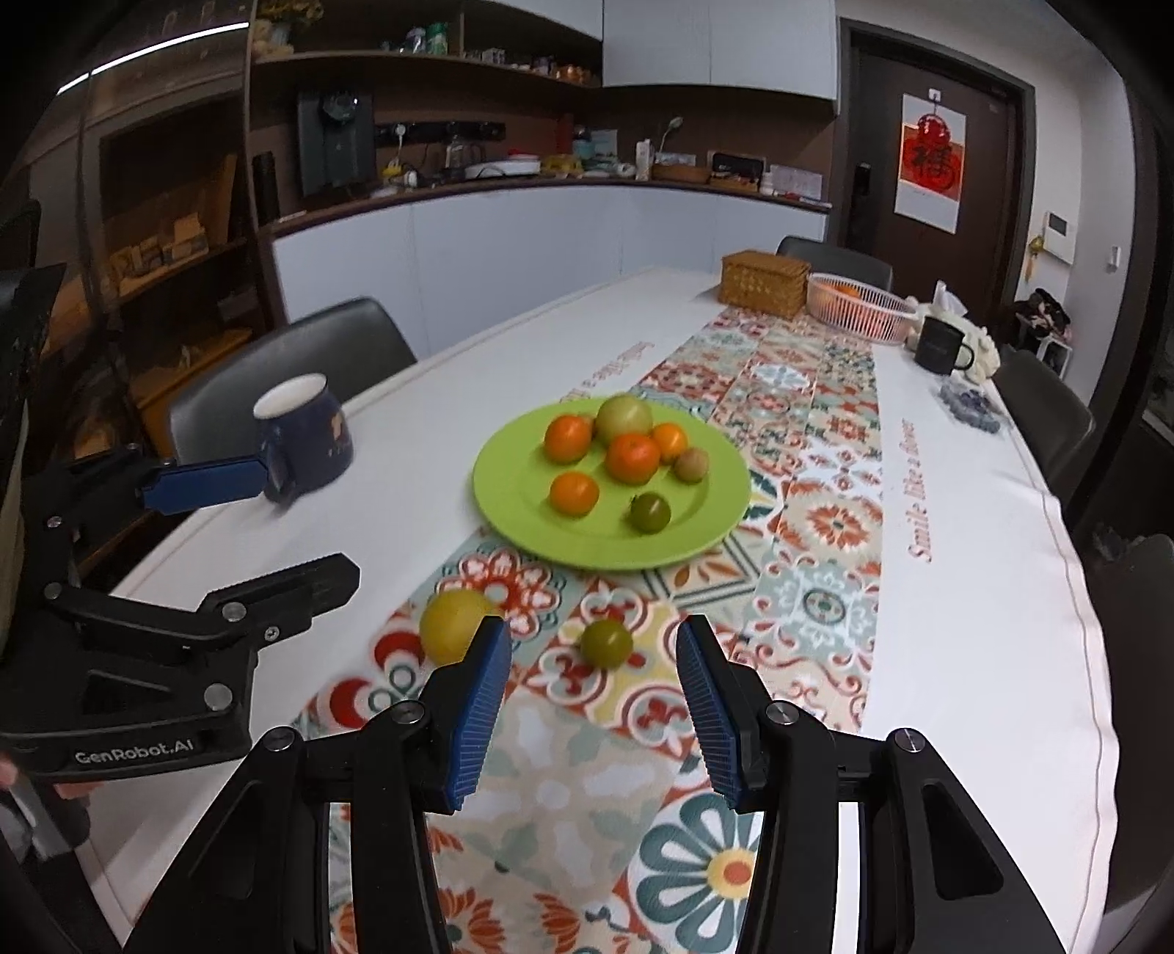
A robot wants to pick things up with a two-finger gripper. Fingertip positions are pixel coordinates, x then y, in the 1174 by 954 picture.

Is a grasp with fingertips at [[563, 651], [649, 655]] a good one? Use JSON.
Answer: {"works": true}

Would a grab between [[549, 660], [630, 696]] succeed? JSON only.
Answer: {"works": false, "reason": "slips"}

